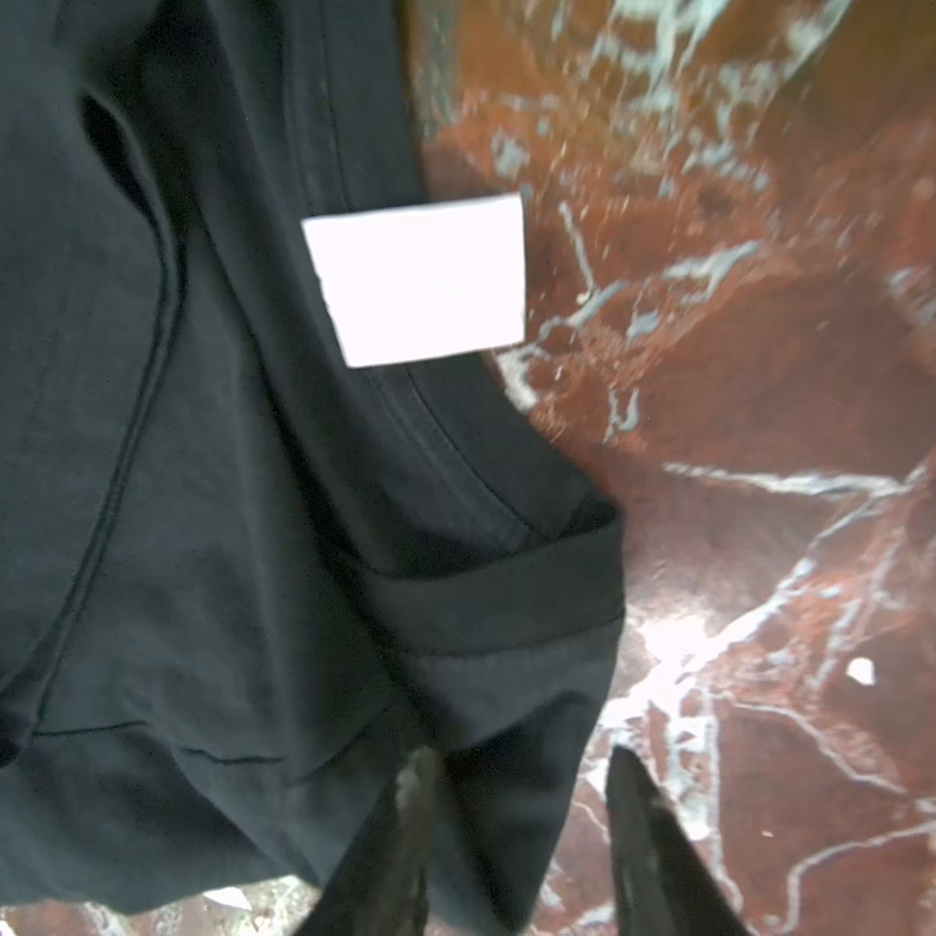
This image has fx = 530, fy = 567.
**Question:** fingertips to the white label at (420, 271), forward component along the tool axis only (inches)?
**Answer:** 2.4

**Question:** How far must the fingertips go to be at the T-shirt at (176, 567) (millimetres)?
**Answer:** 99

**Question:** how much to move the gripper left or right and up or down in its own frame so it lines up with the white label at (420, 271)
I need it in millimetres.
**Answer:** 19 to the left; 72 up

